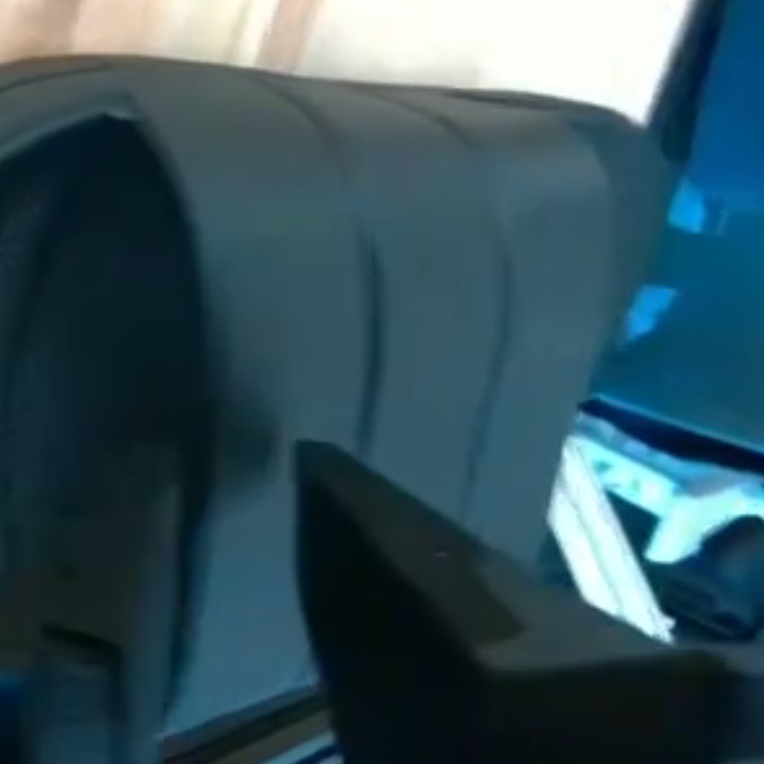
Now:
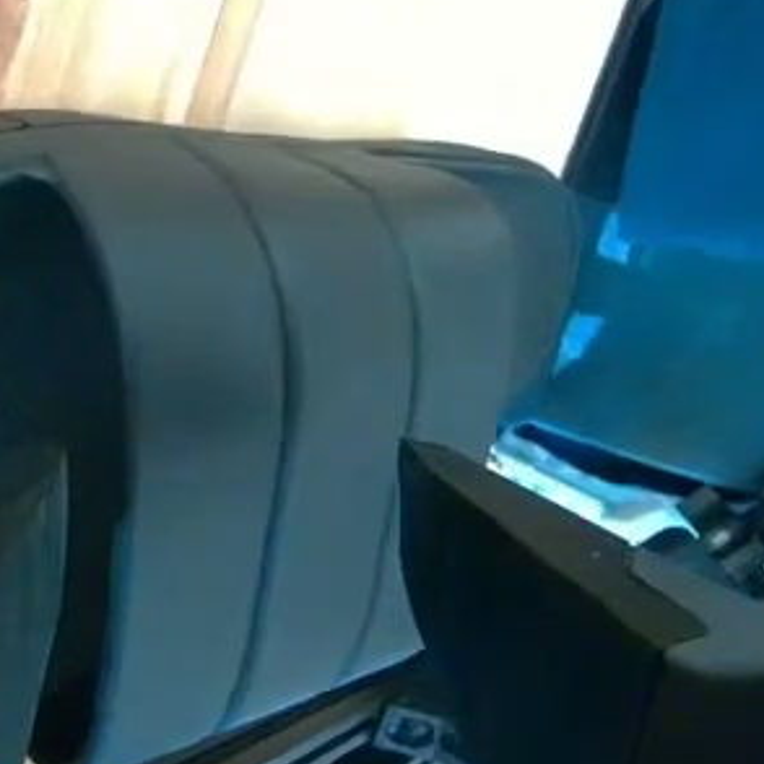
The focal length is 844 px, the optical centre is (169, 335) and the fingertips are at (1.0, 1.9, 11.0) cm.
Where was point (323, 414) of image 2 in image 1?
[401, 388]
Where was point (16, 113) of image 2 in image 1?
[90, 55]
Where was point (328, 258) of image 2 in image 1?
[413, 196]
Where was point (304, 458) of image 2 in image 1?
[381, 433]
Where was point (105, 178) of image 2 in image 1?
[188, 115]
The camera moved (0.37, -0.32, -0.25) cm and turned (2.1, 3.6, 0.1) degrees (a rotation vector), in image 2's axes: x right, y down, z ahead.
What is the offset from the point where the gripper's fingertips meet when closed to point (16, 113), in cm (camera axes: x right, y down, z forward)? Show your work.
Match in image 1: (90, 55)
Lens distortion: small
Without the rotation = (90, 55) rotated by (-2.1, -3.6, -0.1) degrees = (37, 87)
Disparity in y = 87 - 113 = -26 px
Pixels from centre = 87 - 335 = -248 px
Depth = (focal length × move down - pixels from centre × move ahead) / disparity = (844 × (-0.32) - (-248) × (-0.25)) / (-26) = (-270.08 - 62) / (-26) = -332.08 / (-26) = 12.8 cm
Right of the camera = (x - centre x) × depth / focal length = (16 - 169) × 12.8 / 844 = -2.3 cm
Down from the camera = (y - centre y) × depth / focal length = (113 - 335) × 12.8 / 844 = -3.4 cm
From the fingertips = (right, down, depth) - fingertips = (-2.3, -3.4, 12.8) - (1.0, 1.9, 11.0) = (-3.3, -5.3, 1.8) cm
Would closing now pinch that exact spot? no
